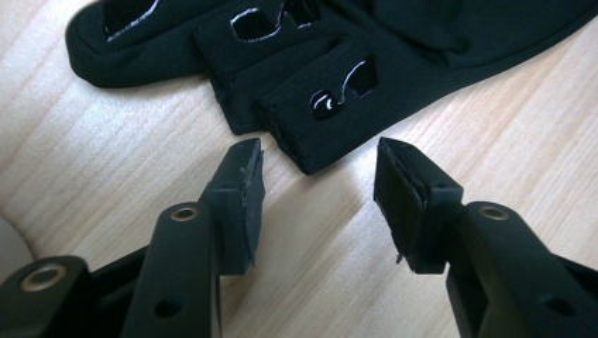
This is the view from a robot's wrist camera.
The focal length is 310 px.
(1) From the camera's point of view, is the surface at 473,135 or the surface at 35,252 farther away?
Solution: the surface at 473,135
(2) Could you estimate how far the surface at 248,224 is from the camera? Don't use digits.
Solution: eight centimetres
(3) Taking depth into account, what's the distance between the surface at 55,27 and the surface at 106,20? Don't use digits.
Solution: two centimetres
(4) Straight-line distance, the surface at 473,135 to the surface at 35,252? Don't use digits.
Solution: sixteen centimetres
